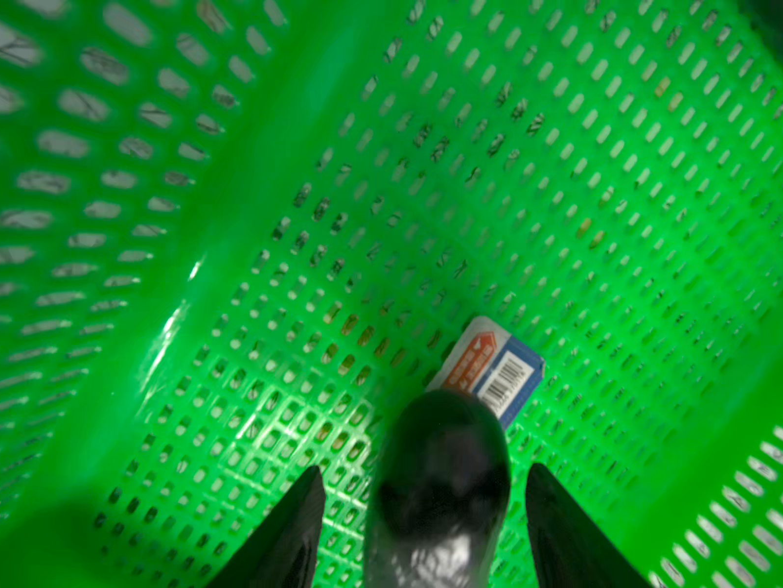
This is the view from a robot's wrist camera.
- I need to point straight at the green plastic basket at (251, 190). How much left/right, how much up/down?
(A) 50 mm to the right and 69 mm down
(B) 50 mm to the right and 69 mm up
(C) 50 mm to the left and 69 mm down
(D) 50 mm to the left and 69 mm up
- D
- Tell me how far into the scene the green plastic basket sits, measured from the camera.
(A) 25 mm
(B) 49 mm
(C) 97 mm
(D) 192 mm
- C
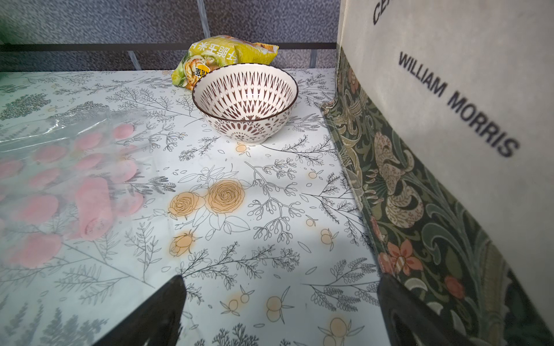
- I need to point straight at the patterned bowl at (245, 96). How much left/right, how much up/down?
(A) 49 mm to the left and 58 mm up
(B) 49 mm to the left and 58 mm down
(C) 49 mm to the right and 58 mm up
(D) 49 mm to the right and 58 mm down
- A
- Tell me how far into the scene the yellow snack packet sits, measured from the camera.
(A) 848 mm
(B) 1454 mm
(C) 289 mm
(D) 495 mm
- C
